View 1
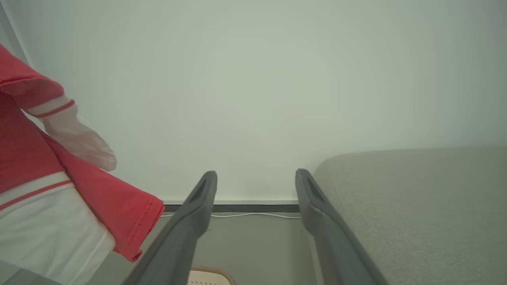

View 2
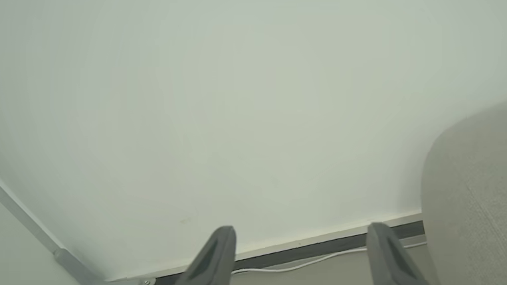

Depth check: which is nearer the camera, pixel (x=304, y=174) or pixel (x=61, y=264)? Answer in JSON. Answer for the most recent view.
{"answer": "pixel (x=304, y=174)"}

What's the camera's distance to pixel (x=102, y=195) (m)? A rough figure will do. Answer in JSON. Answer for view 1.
{"answer_m": 0.21}

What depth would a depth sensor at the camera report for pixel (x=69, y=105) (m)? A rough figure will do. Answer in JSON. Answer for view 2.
{"answer_m": 0.77}

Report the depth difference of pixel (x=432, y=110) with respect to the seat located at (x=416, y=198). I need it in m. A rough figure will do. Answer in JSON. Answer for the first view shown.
{"answer_m": 0.27}

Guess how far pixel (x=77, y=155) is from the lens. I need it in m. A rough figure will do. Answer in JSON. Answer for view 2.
{"answer_m": 0.83}

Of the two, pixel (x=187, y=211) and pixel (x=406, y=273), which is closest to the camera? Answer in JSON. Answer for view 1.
{"answer": "pixel (x=187, y=211)"}

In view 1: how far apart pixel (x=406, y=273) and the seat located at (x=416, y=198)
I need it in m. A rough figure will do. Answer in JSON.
{"answer_m": 0.15}

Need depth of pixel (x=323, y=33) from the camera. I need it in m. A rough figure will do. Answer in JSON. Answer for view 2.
{"answer_m": 0.60}

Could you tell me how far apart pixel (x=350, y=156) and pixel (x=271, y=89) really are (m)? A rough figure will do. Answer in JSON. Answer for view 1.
{"answer_m": 0.31}

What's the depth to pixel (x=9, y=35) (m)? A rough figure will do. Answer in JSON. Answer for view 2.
{"answer_m": 0.73}

